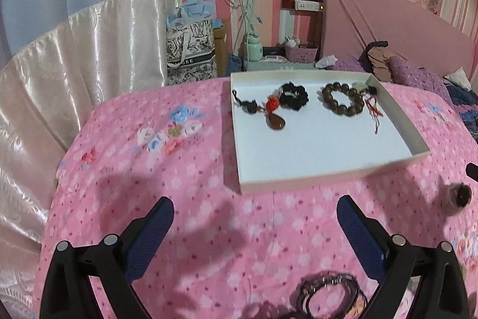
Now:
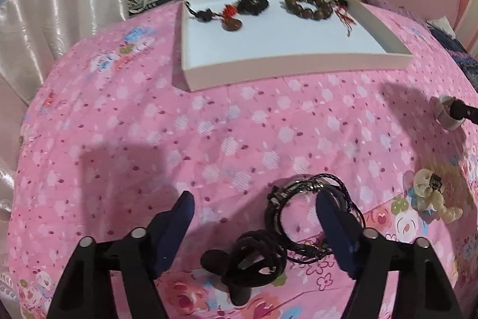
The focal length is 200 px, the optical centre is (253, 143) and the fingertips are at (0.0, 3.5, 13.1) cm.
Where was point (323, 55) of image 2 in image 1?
[354, 169]
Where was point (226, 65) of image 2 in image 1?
[276, 181]
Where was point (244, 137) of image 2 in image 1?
[286, 241]
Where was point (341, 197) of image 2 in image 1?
[353, 286]
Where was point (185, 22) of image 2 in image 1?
[234, 117]
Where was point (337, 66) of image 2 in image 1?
[364, 173]
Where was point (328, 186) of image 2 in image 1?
[344, 279]
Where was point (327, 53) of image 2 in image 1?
[358, 168]
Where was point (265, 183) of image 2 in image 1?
[299, 277]
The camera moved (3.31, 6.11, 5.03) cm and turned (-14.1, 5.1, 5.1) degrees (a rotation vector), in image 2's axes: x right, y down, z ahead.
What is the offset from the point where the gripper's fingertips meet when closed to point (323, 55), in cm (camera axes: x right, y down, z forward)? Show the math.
In image 1: (354, 169)
Lens distortion: too large to triangulate
Depth: about 19.5 cm
Right of the camera: about 7.7 cm
Down from the camera: about -9.6 cm
Offset = (right, down, depth) - fingertips = (7.7, -9.6, 19.5) - (0.0, 3.5, 13.1) = (7.7, -13.1, 6.4) cm
Is that point where the fingertips would close? no
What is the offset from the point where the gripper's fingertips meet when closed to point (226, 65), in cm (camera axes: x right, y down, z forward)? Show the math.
In image 1: (276, 181)
Lens distortion: too large to triangulate
Depth: about 18.2 cm
Right of the camera: about -2.6 cm
Down from the camera: about -7.5 cm
Offset = (right, down, depth) - fingertips = (-2.6, -7.5, 18.2) - (0.0, 3.5, 13.1) = (-2.6, -11.0, 5.1) cm
Is that point where the fingertips would close? no
